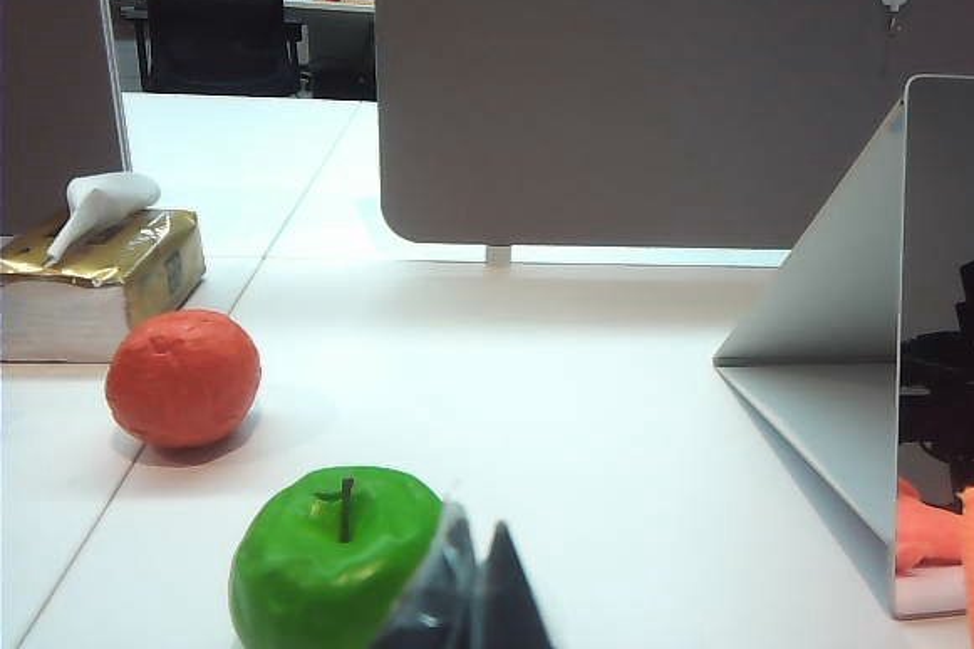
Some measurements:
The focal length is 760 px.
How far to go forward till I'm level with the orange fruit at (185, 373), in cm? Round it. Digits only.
24
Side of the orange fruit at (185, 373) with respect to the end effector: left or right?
left
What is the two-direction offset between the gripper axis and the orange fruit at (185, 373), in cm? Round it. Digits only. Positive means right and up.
(-18, -16)
